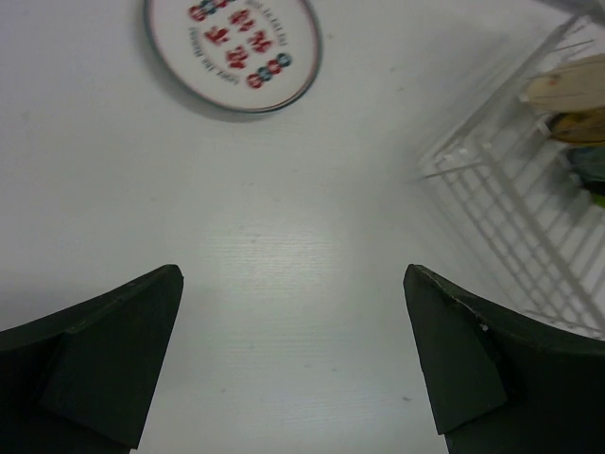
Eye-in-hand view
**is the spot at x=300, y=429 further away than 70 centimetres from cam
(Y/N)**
N.

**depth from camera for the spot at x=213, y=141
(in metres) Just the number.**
0.357

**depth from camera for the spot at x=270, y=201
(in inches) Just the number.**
14.6

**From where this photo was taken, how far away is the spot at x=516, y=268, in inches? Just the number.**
19.2

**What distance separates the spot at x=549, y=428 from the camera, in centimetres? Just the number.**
6.4

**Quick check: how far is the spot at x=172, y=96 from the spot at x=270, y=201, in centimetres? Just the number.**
13.6

